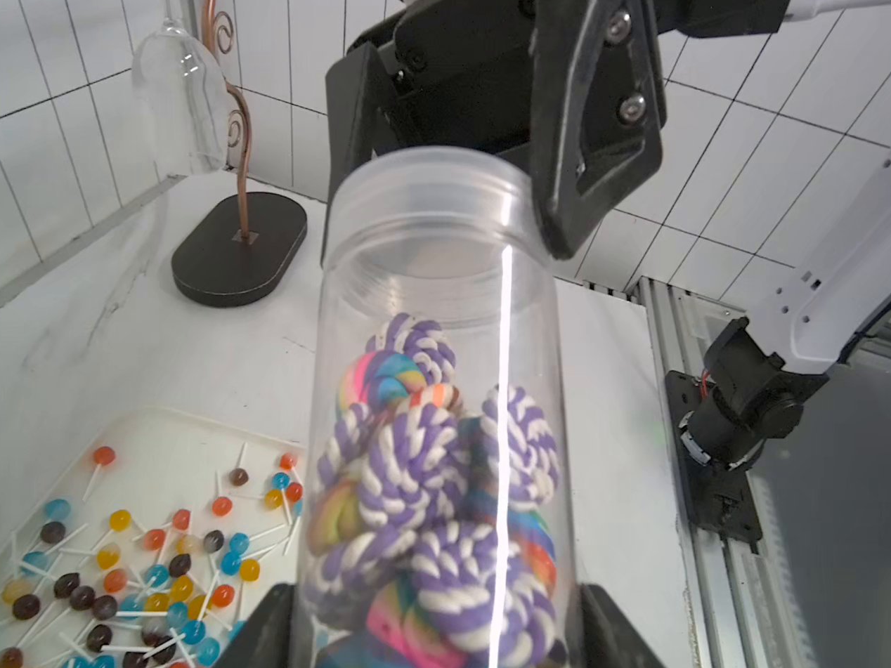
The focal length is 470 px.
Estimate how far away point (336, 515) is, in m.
0.07
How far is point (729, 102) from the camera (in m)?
0.58
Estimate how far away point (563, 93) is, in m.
0.10
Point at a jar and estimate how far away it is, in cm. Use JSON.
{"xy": [436, 655], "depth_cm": 6.2}
